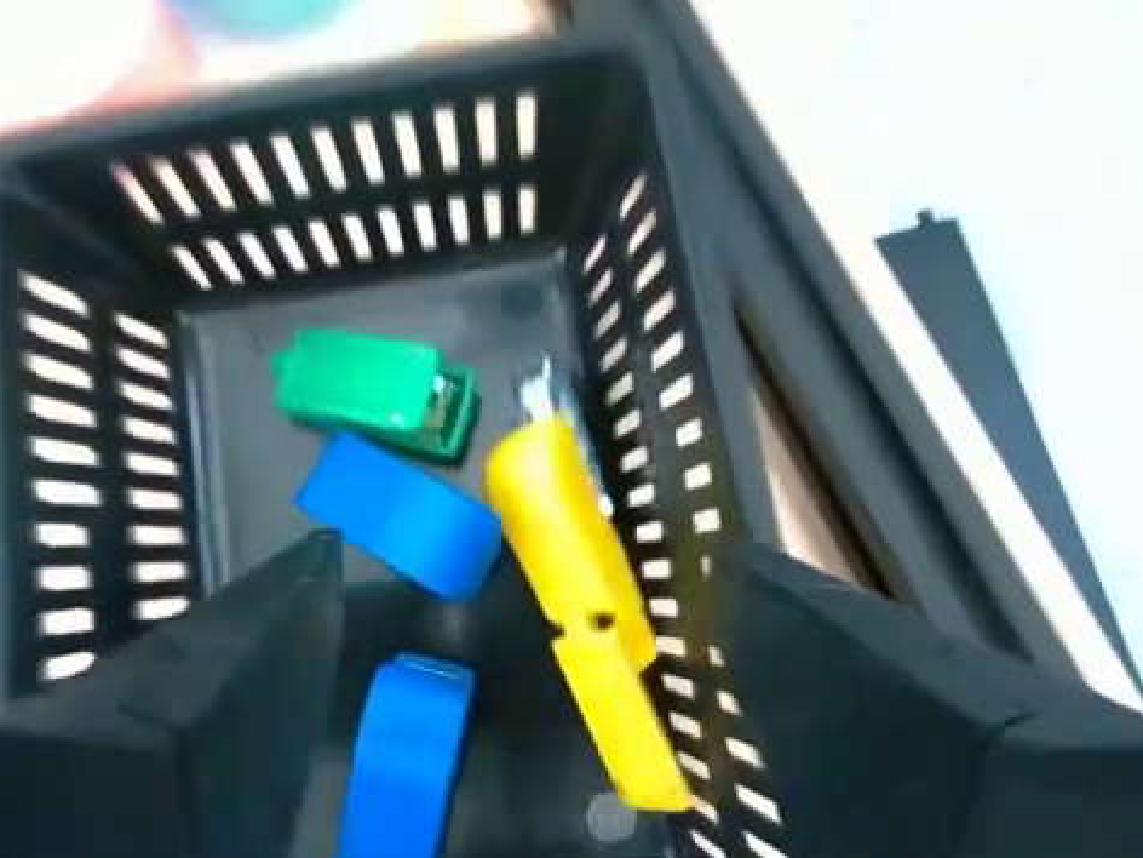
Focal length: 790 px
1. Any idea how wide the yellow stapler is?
To fit around the yellow stapler, the fingers should spread 1.7cm.
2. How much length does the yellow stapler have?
The true length of the yellow stapler, not its pixel size, is 7.4cm.
